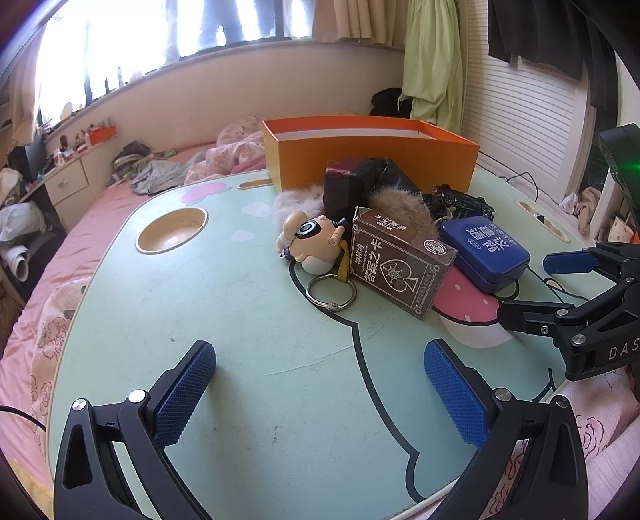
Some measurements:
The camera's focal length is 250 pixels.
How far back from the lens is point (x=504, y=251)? 14cm
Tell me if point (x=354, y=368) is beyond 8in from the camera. no
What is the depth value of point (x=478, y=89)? 66cm
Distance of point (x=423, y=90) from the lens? 77cm
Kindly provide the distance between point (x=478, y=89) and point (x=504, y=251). 106cm
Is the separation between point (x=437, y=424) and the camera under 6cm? no
